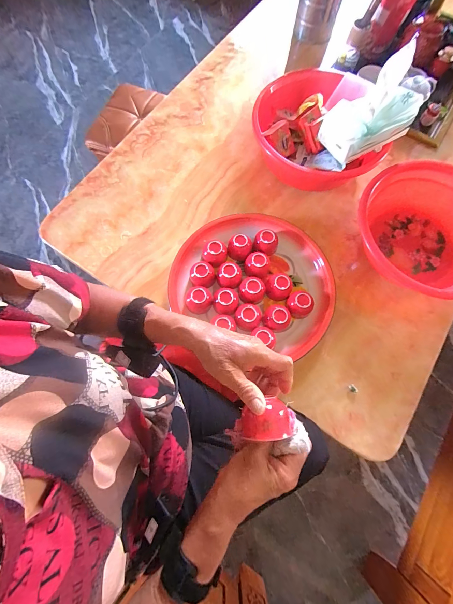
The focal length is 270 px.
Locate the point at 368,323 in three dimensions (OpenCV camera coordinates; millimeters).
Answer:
(302, 45, 578)

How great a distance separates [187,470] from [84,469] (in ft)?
0.756

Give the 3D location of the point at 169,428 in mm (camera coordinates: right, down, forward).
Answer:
(-82, 181, 391)

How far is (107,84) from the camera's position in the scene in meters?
1.642

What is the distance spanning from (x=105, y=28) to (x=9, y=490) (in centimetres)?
257.6

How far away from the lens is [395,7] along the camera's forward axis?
70.5 cm

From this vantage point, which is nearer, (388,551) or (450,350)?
(388,551)

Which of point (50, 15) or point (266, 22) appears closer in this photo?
point (266, 22)

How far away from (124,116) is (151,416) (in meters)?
1.145

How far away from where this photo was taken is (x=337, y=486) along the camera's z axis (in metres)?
1.022

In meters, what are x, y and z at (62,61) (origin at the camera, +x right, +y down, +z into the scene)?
(-1.048, -1.542, 1.741)

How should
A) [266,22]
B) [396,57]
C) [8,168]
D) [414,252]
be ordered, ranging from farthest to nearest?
[8,168]
[266,22]
[414,252]
[396,57]

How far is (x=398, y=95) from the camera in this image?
0.511m

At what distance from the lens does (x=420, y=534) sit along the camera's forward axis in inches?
32.56

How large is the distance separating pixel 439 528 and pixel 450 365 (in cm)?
56.4

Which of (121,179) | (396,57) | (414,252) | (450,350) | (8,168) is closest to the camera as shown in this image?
(396,57)

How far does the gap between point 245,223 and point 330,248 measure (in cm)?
20.7

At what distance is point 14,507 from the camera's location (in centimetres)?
16.2

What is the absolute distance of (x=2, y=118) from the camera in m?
1.562

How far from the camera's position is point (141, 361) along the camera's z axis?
355 millimetres

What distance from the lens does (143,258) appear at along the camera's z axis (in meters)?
0.609

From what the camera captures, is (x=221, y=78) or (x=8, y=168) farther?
(x=8, y=168)

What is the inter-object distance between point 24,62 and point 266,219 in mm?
2167
